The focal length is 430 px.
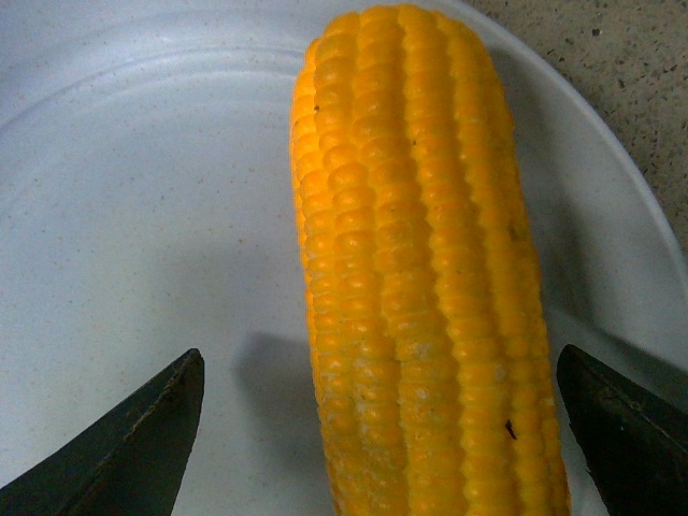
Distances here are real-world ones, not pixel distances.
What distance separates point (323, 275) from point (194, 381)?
1.52 inches

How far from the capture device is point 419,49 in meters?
0.081

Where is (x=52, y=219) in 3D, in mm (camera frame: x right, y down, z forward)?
(-81, -12, 118)

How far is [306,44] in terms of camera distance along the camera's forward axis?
120mm

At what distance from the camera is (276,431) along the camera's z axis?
0.111 metres

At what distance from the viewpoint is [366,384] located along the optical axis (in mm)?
75

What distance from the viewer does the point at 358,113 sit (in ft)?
0.262

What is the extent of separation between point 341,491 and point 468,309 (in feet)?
0.135

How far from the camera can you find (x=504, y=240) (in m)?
0.077

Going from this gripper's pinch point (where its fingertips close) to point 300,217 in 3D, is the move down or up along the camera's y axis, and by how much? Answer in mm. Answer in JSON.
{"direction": "up", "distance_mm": 32}

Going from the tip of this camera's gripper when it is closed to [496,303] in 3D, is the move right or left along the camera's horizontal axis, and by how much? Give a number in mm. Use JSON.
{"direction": "right", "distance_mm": 18}

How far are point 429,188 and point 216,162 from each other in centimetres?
7.2

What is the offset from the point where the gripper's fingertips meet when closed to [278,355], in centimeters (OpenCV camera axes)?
(-2.5, 0.2, 1.4)

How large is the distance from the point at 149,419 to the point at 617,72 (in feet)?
0.558

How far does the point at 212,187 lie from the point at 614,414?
110 mm

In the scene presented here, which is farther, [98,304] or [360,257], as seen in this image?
[98,304]

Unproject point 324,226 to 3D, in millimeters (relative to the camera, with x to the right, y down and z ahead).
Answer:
(-4, -7, 81)

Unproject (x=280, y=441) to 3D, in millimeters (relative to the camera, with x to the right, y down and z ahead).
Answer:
(-17, 46, 111)

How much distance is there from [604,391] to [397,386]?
0.044 metres

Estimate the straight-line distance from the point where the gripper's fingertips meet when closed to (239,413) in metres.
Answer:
0.041

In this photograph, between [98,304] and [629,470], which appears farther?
[98,304]

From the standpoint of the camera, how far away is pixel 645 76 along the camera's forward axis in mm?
143

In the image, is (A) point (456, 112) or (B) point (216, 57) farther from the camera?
(B) point (216, 57)

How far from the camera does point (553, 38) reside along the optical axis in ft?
0.470

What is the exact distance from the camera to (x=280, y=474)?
0.109 metres
